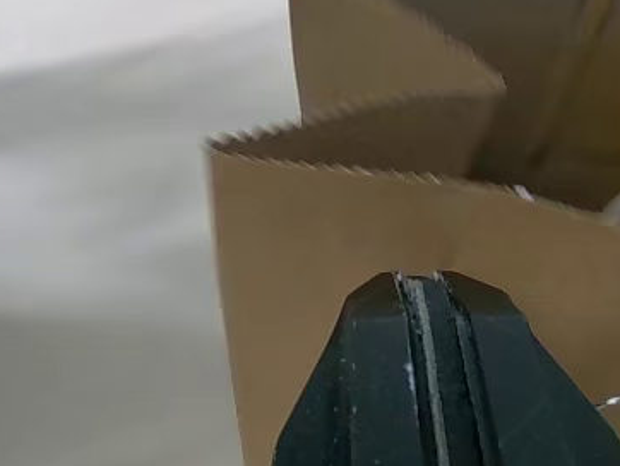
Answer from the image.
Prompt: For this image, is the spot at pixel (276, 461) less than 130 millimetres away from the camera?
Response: Yes

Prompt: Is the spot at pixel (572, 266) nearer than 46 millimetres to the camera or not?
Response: No

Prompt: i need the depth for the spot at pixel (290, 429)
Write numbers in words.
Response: Sixty-five millimetres

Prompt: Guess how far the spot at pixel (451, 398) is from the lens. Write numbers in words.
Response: Sixty-four millimetres

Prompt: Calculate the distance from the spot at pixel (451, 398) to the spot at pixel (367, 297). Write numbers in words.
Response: Nineteen millimetres

